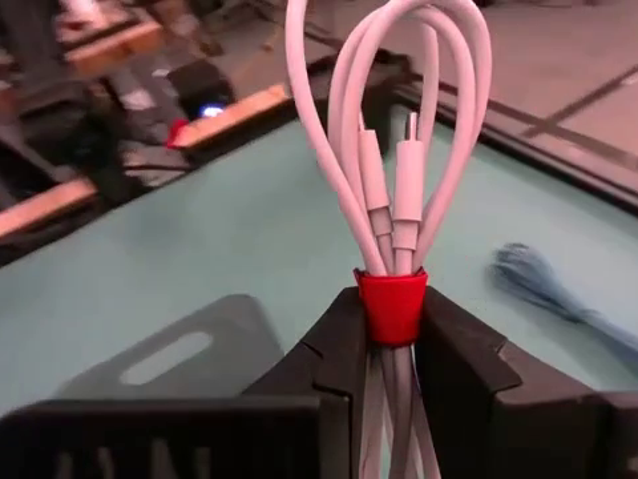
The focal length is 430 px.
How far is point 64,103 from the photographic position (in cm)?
48.1

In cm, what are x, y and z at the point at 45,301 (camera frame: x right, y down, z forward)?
(-27.8, 6.3, 46.5)

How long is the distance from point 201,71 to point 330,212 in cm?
196.7

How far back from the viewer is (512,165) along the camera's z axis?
16.28 inches

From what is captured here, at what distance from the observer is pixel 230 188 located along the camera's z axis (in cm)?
52.7

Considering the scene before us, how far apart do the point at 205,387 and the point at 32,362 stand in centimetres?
20.0

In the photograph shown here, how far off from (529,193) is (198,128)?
18.26 inches

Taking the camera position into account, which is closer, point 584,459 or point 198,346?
point 584,459

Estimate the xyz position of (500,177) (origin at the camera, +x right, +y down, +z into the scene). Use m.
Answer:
(0.177, -0.060, 0.408)

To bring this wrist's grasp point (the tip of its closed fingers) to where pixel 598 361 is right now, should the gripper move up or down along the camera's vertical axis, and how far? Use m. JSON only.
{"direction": "down", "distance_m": 0.056}

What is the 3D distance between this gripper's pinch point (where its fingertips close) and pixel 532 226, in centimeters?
29.1

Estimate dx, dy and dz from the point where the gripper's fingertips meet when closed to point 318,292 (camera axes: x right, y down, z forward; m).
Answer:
(-0.020, 0.027, 0.265)

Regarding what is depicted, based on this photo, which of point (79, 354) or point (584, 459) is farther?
point (79, 354)

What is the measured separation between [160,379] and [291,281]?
13.5 centimetres

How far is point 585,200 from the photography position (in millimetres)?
350

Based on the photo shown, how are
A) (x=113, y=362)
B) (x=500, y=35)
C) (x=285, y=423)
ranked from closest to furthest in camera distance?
1. (x=285, y=423)
2. (x=113, y=362)
3. (x=500, y=35)

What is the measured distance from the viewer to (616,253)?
29.5cm

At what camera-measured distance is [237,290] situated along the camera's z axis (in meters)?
0.401

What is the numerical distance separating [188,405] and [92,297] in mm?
468

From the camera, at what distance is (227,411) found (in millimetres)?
36

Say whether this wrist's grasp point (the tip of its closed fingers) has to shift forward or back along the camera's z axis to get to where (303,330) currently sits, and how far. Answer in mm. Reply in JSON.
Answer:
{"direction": "forward", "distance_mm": 239}

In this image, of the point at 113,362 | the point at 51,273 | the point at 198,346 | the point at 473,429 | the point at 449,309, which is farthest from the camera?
the point at 51,273

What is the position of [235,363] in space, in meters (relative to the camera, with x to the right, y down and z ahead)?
(-0.060, 0.090, 0.321)

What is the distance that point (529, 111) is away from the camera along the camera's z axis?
1993 millimetres

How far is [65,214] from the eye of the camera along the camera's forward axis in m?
0.573

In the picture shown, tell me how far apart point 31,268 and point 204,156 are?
0.236 meters

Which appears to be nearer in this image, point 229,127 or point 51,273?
point 51,273
